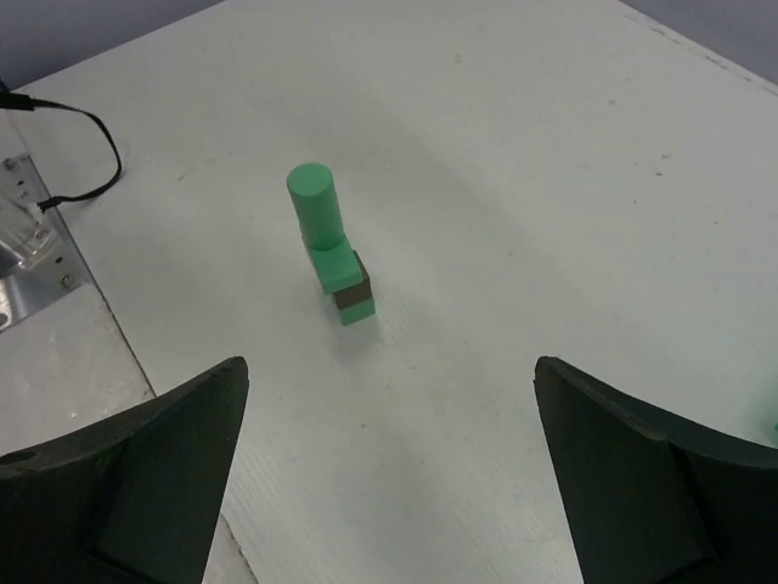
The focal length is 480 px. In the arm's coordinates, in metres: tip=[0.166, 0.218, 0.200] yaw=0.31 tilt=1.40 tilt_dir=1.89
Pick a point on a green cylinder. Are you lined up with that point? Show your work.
Green cylinder: at (313, 201)
Spot straight below the gripper: (403, 477)
Error right in the image ≈ -0.055 m
Error up in the image ≈ 0.143 m
Image right, in the arm's axes = (cos(yaw), sin(yaw)) = (cos(0.31), sin(0.31)) = (0.952, 0.305)
Image up, in the arm's axes = (-sin(yaw), cos(yaw)) = (-0.305, 0.952)
Move = error right · image right + error up · image up = -0.055 · (0.952, 0.305) + 0.143 · (-0.305, 0.952) = (-0.096, 0.119) m
Target = tip + move = (0.166, 0.218) + (-0.096, 0.119) = (0.070, 0.337) m
Distance to move = √((-0.096)² + 0.119²) = 0.153 m
Lined up (within 0.02 m)? 0.153 ≥ 0.02, so no
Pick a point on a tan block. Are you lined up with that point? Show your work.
Tan block: at (354, 292)
Spot straight below the gripper: (403, 477)
Error right in the image ≈ -0.036 m
Error up in the image ≈ 0.123 m
Image right, in the arm's axes = (cos(yaw), sin(yaw)) = (cos(0.31), sin(0.31)) = (0.952, 0.305)
Image up, in the arm's axes = (-sin(yaw), cos(yaw)) = (-0.305, 0.952)
Move = error right · image right + error up · image up = -0.036 · (0.952, 0.305) + 0.123 · (-0.305, 0.952) = (-0.072, 0.106) m
Target = tip + move = (0.166, 0.218) + (-0.072, 0.106) = (0.094, 0.324) m
Distance to move = √((-0.072)² + 0.106²) = 0.128 m
Lined up (within 0.02 m)? 0.128 ≥ 0.02, so no
